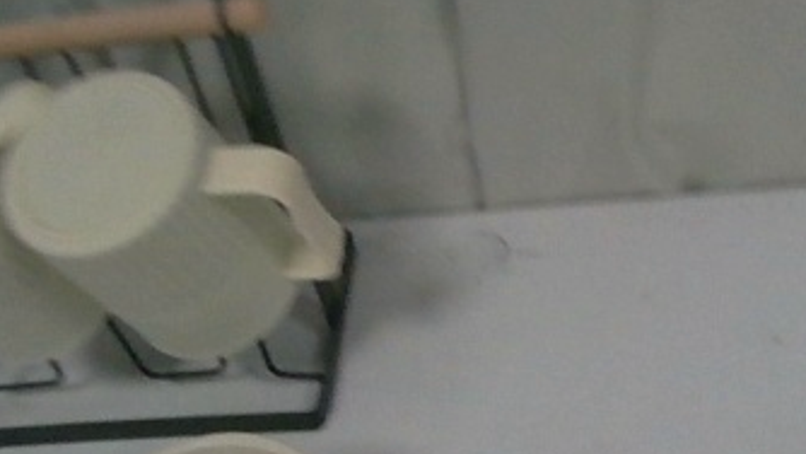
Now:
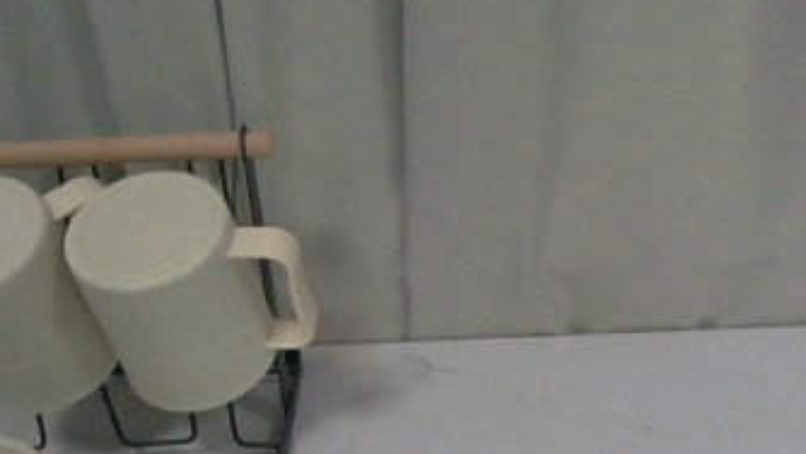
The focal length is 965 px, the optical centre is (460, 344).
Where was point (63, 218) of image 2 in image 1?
[0, 152]
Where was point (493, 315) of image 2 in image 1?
[586, 178]
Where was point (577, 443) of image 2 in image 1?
[687, 362]
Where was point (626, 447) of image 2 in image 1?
[749, 368]
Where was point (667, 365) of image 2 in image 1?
out of view
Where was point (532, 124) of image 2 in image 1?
out of view
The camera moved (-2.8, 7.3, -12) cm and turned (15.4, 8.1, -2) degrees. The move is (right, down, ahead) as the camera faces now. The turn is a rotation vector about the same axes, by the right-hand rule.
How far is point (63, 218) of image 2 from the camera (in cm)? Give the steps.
In image 1: (0, 152)
Lens distortion: small
Without the rotation = (0, 152) rotated by (-15.4, -8.1, 2) degrees = (-167, 390)
Parallax in x = -167 - 63 = -230 px
Pixels from centre = -167 - 460 = -627 px
Depth = (focal length * move right - pixels from centre * move ahead) / parallax = (965 * (-2.8) - (-627) * (-12)) / (-230) = (-2702 - 7524) / (-230) = -10226 / (-230) = 44.5 cm
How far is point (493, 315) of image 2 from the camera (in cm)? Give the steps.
In image 1: (586, 178)
Lens distortion: small
Without the rotation = (586, 178) rotated by (-15.4, -8.1, 2) degrees = (449, 442)
Parallax in y = 442 - 315 = 127 px
Pixels from centre = 442 - 344 = 98 px
Depth = (focal length * move down - pixels from centre * move ahead) / parallax = (965 * 7.3 - 98 * (-12)) / 127 = (7044.5 - (-1176)) / 127 = 8220.5 / 127 = 64.7 cm
